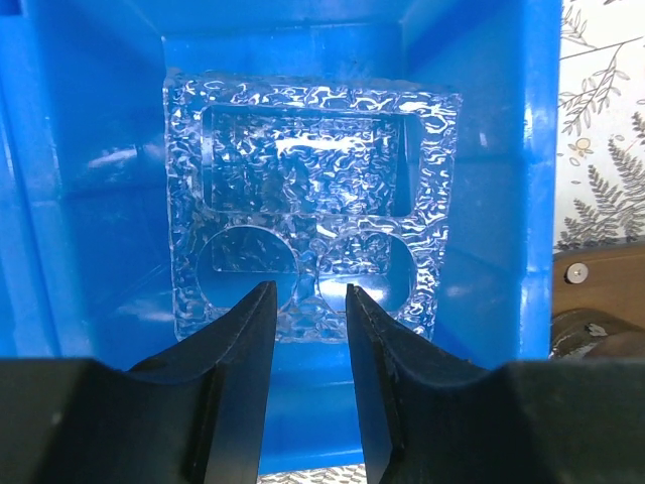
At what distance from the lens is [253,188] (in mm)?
138

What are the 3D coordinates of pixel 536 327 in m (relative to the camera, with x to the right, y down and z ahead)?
(0.070, 0.026, 0.123)

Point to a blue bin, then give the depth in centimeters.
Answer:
(504, 152), 12.2 centimeters

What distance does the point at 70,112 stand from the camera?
4.49 inches

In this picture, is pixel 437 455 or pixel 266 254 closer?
pixel 437 455

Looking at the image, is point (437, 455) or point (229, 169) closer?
point (437, 455)

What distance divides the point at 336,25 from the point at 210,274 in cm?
14.6

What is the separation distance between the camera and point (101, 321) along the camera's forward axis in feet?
0.402

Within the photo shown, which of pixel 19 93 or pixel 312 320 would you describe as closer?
pixel 19 93

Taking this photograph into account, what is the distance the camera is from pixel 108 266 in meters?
0.131

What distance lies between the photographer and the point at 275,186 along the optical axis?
0.455ft

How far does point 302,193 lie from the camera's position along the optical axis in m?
0.140

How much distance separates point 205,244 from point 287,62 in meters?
0.120

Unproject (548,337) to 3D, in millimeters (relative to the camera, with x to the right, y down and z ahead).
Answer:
(74, 29, 124)

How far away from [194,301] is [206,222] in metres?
0.031

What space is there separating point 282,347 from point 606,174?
0.218 m

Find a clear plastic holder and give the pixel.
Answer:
(313, 171)

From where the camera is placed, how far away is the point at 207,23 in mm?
187

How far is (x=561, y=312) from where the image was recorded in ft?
0.709
